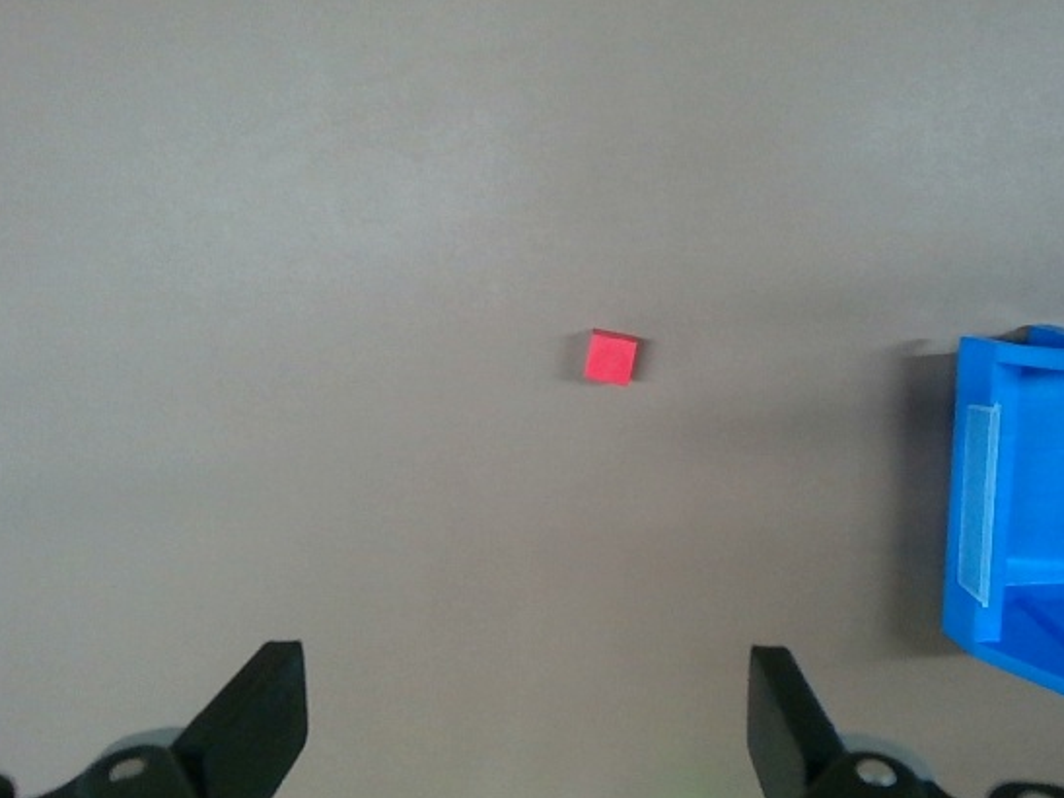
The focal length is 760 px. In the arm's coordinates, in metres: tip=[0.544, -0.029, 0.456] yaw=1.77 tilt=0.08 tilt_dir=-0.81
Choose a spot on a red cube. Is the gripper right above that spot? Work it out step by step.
Red cube: at (611, 351)
Going straight down, the gripper lands at: (603, 411)
Error right in the picture ≈ 0.009 m
Error up in the picture ≈ 0.050 m
Picture right, in the arm's axes = (cos(yaw), sin(yaw)) = (cos(1.77), sin(1.77)) = (-0.198, 0.980)
Picture up, in the arm's axes = (-sin(yaw), cos(yaw)) = (-0.980, -0.198)
Move = error right × picture right + error up × picture up = 0.009 × (-0.198, 0.980) + 0.050 × (-0.980, -0.198) = (-0.051, -0.001) m
Goal = tip + move = (0.544, -0.029) + (-0.051, -0.001) = (0.493, -0.030) m
Length of the move = √((-0.051)² + (-0.001)²) = 0.051 m
Lined up (within 0.02 m)? 0.051 ≥ 0.02, so no
